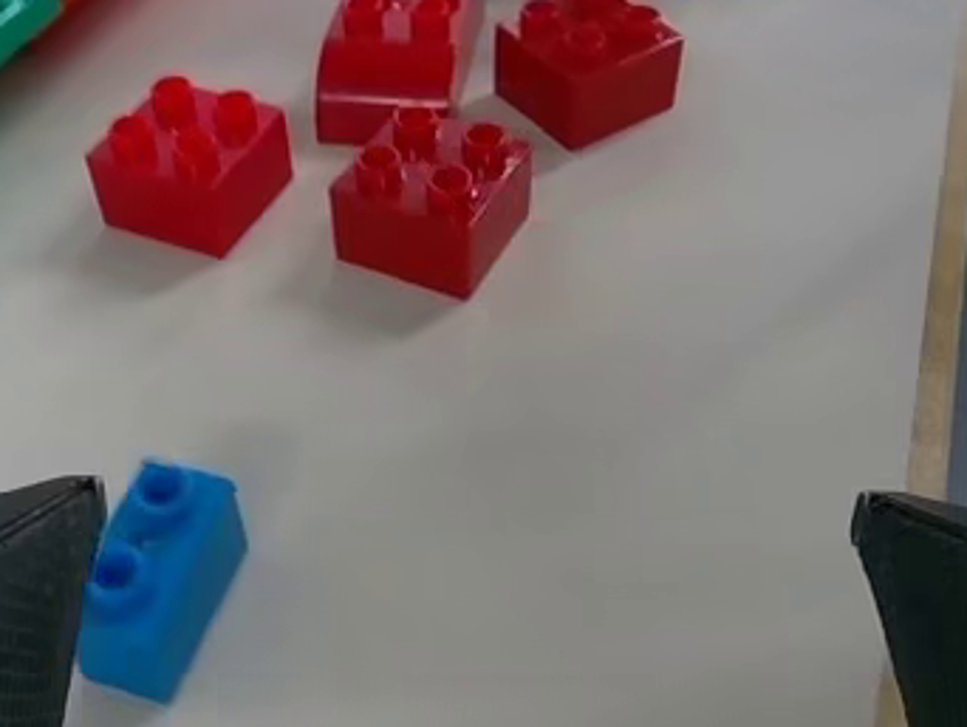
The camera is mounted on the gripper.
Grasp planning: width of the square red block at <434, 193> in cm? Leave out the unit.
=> 3.9
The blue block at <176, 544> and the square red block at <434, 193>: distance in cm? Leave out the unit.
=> 9.1
